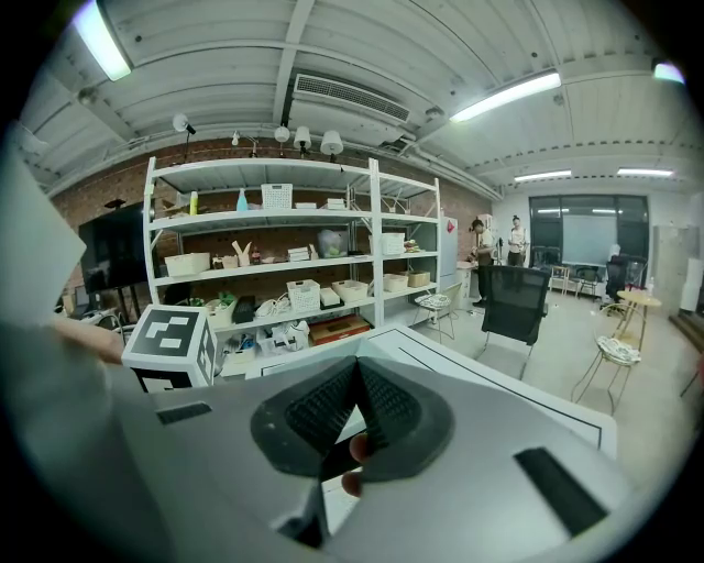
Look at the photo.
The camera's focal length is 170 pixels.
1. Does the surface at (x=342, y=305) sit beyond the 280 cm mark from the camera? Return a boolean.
False
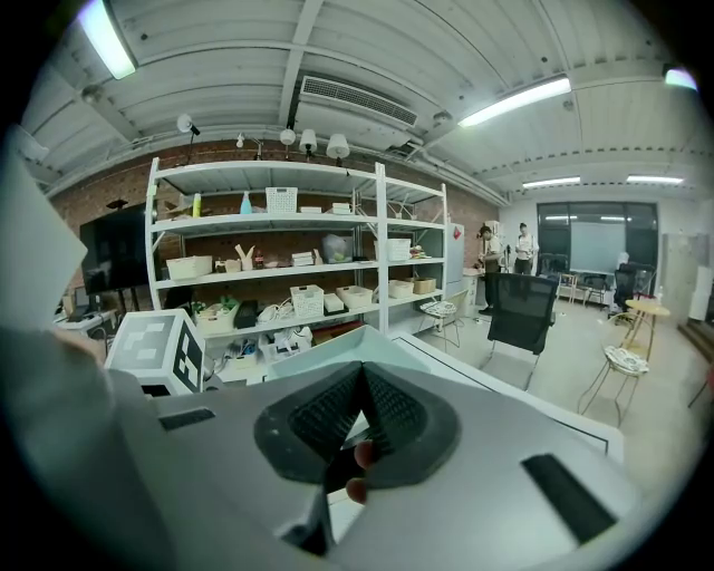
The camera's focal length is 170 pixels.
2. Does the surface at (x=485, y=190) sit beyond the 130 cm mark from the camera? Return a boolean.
True
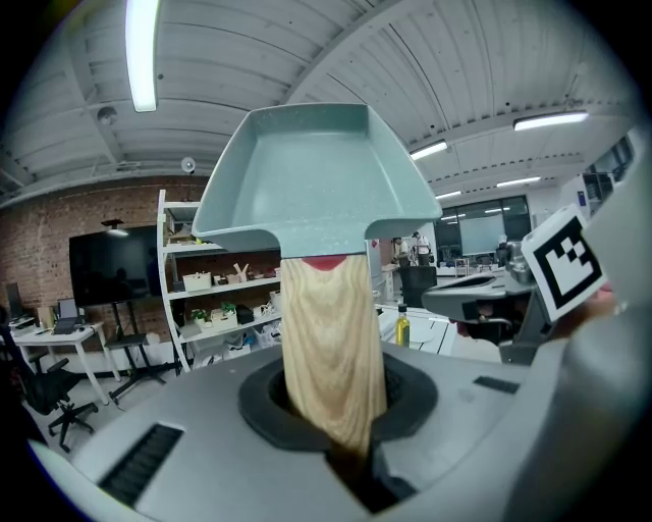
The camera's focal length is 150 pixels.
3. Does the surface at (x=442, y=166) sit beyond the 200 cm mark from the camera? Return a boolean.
True
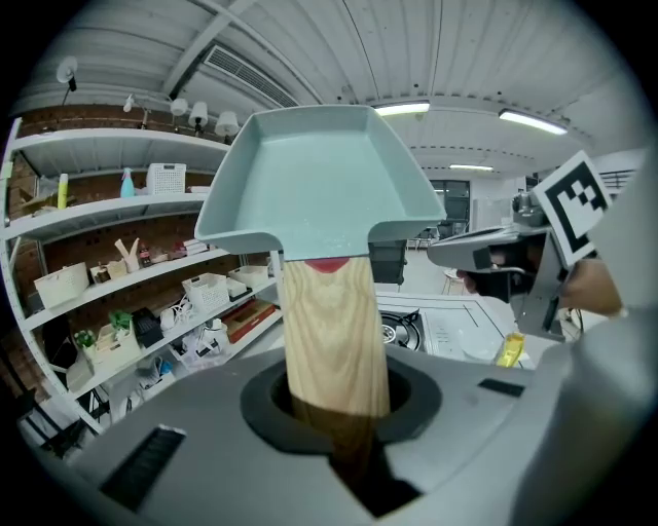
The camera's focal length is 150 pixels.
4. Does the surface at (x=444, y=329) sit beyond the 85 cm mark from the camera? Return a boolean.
False
